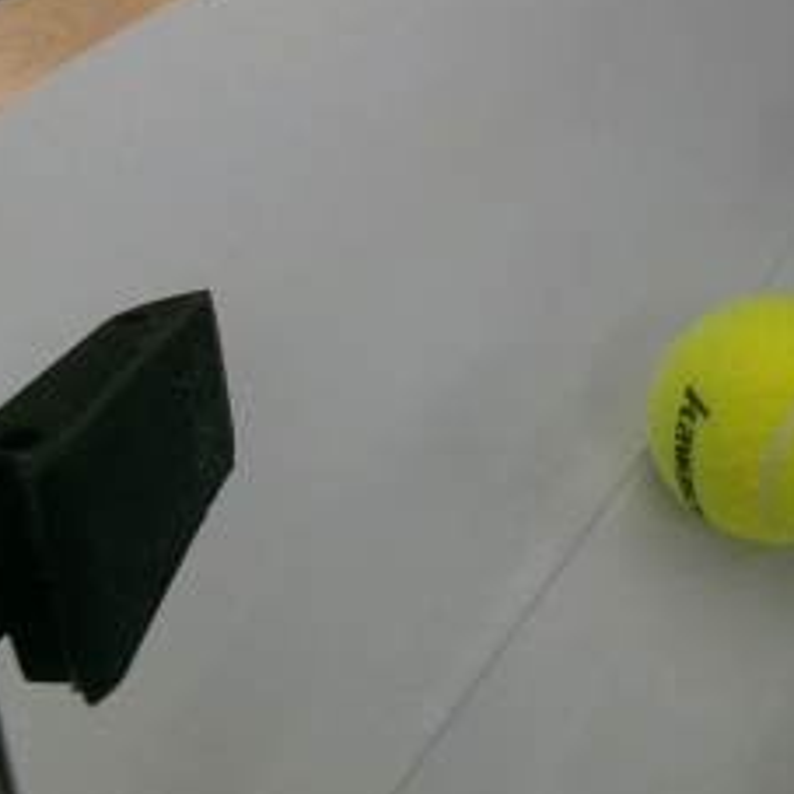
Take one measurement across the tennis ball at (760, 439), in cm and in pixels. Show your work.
Real span: about 6.2 cm
Edges: (760, 295), (760, 540)
Span in the image = 540 - 295 = 245 px
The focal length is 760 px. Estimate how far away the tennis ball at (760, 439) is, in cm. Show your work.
Depth = focal length * real span / span in the image = 760 * 6.2 / 245 = 19.2 cm
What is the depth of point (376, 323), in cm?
25.9
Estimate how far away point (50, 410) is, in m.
0.071
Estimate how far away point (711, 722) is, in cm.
19.7
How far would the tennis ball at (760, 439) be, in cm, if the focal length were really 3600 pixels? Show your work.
Depth = focal length * real span / span in the image = 3600 * 6.2 / 245 = 91.1 cm
